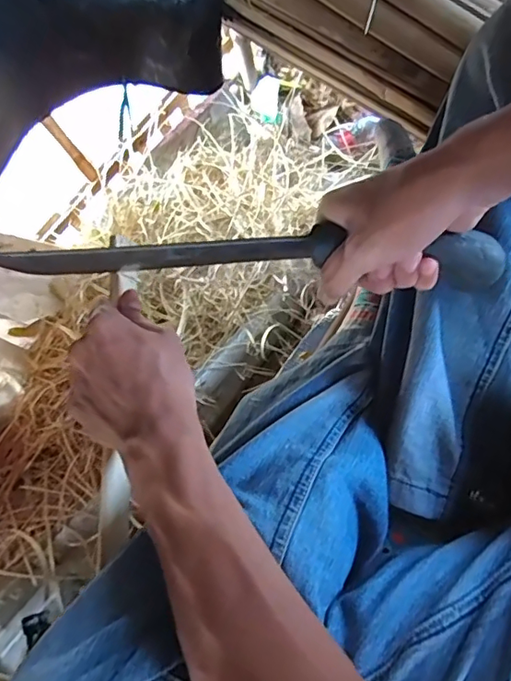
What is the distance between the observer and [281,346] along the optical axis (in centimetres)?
98.9

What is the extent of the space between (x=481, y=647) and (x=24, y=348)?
89.8cm

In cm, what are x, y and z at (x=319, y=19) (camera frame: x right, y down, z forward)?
(6.9, -34.8, 54.5)

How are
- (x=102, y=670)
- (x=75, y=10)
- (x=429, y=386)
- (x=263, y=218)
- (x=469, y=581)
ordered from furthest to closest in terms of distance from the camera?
(x=263, y=218) > (x=75, y=10) > (x=429, y=386) > (x=469, y=581) > (x=102, y=670)

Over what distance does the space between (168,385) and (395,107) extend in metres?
0.402

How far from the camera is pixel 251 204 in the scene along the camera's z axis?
1.051m

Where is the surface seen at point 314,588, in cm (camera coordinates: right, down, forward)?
(3.8, 15.6, 33.4)

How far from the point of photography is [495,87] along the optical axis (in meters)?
0.375

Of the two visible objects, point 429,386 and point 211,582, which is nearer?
point 211,582

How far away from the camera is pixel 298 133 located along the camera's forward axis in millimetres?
1206

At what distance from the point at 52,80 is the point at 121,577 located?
23.29 inches

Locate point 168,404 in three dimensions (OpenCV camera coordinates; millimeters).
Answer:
(-58, 42, 353)

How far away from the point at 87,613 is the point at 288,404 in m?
0.198

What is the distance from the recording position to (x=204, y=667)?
10.69 inches

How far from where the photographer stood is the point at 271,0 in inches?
21.98

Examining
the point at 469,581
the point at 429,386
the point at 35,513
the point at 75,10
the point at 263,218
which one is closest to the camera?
the point at 469,581

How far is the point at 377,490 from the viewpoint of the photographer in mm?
394

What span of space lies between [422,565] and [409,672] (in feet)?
0.246

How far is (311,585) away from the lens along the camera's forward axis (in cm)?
33.4

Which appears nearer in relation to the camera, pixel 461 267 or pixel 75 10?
pixel 461 267

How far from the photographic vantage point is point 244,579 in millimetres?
292
